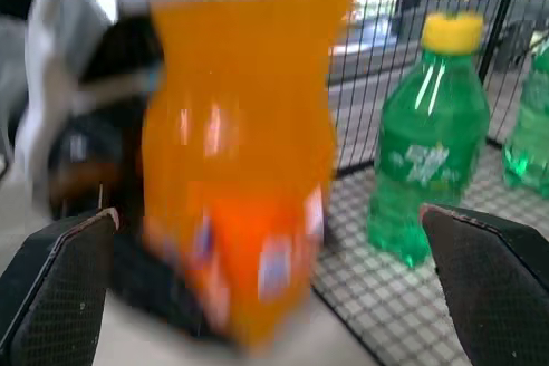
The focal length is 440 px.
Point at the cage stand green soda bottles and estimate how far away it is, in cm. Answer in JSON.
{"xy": [429, 143], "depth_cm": 25.1}
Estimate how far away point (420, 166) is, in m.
0.260
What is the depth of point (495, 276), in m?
0.074
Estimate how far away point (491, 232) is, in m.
0.077
